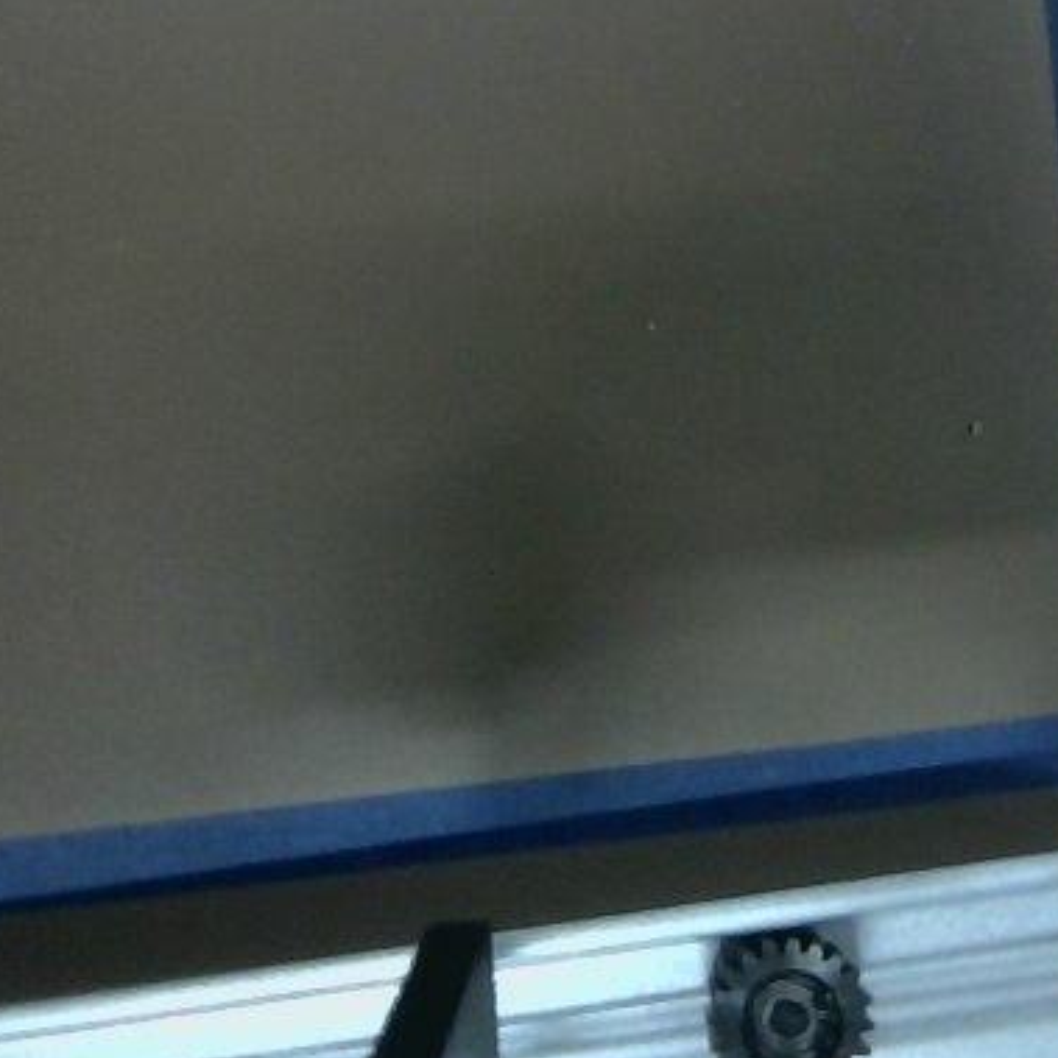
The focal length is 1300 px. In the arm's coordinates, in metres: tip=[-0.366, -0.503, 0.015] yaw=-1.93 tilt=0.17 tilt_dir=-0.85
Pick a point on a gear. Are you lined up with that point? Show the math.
Gear: pixel (791, 1003)
Spot straight below the gripper: (790, 963)
Offset right in the image ≈ 0.000 m
Offset up in the image ≈ -0.006 m
Image right, in the arm's axes = (cos(yaw), sin(yaw)) = (cos(-1.93), sin(-1.93)) = (-0.352, -0.936)
Image up, in the arm's axes = (-sin(yaw), cos(yaw)) = (0.936, -0.352)
Move = offset right * image right + offset up * image up = 0.000 * (-0.352, -0.936) + (-0.006) * (0.936, -0.352) = (-0.006, 0.002) m
New position = tip + move = (-0.366, -0.503) + (-0.006, 0.002) = (-0.372, -0.501) m
Length of the move = sqrt((-0.006)^2 + 0.002^2) = 0.006 m
Lined up (within 0.02 m)? 0.006 < 0.02, so yes
